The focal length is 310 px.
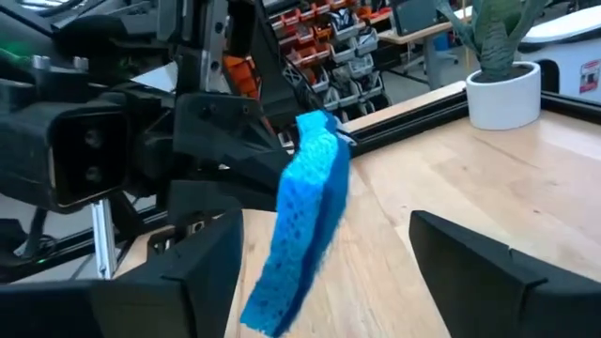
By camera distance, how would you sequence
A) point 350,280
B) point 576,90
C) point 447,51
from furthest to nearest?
point 447,51
point 576,90
point 350,280

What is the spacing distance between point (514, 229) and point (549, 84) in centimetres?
38.0

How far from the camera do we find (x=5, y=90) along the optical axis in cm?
12.9

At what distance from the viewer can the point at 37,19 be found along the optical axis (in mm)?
181

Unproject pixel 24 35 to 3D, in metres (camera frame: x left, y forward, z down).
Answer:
(0.151, 0.165, -0.074)

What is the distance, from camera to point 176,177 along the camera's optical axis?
17.4cm

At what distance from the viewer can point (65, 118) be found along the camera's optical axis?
0.13 metres

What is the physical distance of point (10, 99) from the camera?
130 mm

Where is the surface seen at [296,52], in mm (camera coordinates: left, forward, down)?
(39, 2028, -787)

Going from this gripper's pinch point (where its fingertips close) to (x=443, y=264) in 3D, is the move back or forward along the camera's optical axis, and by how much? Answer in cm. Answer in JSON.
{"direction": "back", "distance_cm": 2.2}

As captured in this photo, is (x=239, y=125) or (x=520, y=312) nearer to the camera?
(x=520, y=312)

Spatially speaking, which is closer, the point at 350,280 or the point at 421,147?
the point at 350,280

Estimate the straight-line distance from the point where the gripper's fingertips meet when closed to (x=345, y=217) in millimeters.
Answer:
304

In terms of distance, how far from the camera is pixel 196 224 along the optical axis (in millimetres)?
177

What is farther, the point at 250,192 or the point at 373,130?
the point at 373,130

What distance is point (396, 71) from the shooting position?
3.94 meters

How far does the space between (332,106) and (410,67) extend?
219.6cm

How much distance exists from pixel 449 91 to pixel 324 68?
5.094ft

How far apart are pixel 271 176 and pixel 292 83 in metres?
0.36

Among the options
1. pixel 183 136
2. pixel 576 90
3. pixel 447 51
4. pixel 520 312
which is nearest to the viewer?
pixel 520 312

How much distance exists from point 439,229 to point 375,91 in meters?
2.18

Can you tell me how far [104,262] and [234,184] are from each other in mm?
446

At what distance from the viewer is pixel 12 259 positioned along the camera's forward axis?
0.56 metres

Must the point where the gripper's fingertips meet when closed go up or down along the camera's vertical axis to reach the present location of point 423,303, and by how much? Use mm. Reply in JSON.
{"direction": "down", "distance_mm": 97}

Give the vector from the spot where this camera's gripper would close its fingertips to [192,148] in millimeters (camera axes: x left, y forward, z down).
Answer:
(66, 45, -29)

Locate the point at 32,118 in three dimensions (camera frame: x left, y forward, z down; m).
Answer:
(0.115, 0.128, -0.022)

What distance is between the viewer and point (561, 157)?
1.185 feet
